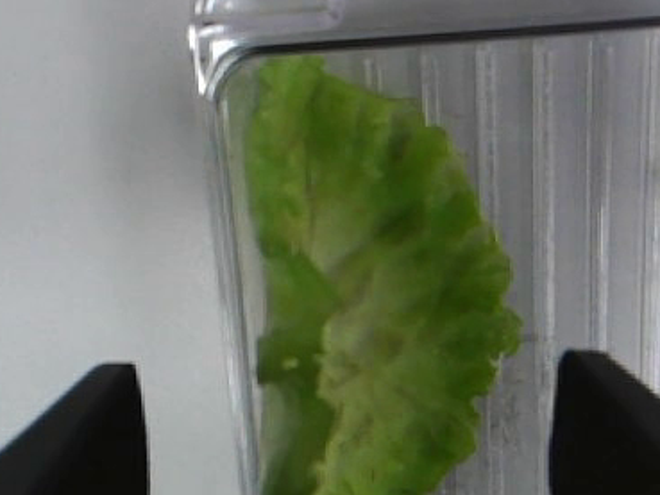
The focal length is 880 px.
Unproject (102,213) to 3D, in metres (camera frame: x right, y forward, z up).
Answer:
(-0.045, 0.178, 0.007)

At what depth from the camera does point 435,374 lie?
18.8 centimetres

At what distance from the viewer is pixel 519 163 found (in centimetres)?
17.8

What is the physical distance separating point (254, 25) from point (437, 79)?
3.7 centimetres

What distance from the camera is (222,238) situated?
181 mm

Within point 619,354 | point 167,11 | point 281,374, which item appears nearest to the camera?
point 281,374

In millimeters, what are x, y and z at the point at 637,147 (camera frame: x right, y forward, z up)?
(62, 178, 20)

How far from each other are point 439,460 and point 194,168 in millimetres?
83

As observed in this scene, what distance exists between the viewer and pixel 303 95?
163 mm

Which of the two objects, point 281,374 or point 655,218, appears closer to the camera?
point 281,374

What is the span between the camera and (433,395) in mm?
190

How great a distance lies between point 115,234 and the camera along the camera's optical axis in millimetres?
179

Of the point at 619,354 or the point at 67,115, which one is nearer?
the point at 67,115

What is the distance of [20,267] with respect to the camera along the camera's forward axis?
181 millimetres

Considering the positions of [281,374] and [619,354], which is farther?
[619,354]

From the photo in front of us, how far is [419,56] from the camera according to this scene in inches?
6.67

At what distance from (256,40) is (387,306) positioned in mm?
60

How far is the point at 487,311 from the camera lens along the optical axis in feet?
0.607

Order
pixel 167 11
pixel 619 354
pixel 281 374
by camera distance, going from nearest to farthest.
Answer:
pixel 281 374 → pixel 167 11 → pixel 619 354

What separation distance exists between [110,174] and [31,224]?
19 mm

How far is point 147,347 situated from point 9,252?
0.111 feet

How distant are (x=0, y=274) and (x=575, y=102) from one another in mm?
121

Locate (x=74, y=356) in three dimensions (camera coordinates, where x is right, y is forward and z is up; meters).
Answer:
(-0.053, 0.188, -0.023)
